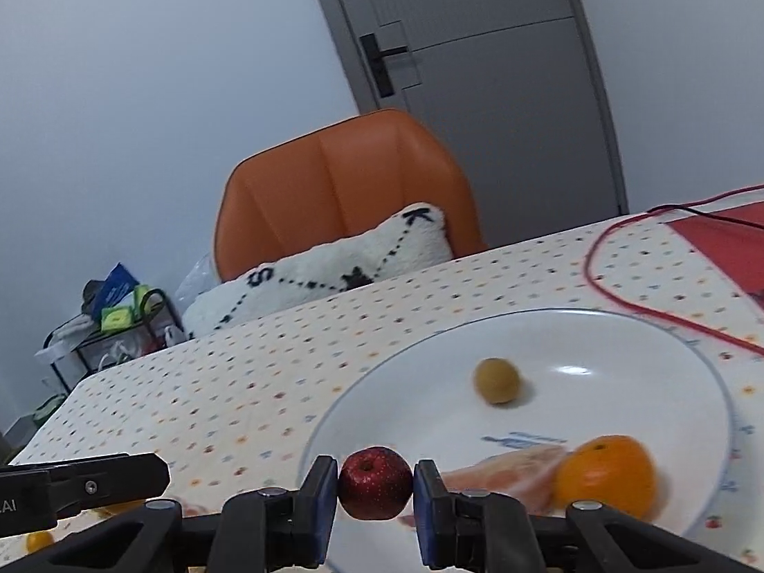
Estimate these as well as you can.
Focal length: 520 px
width of the yellow-green round fruit near [496, 378] (cm)? Just the number.
Answer: 2.7
Can you estimate how far the small red fruit near [377, 481] is from the yellow-green round fruit near [496, 378] (cm)? Just the number.
Answer: 17.2
Distance of the small red fruit near [377, 481] from the lens (cm)? Just the number.
Answer: 12.9
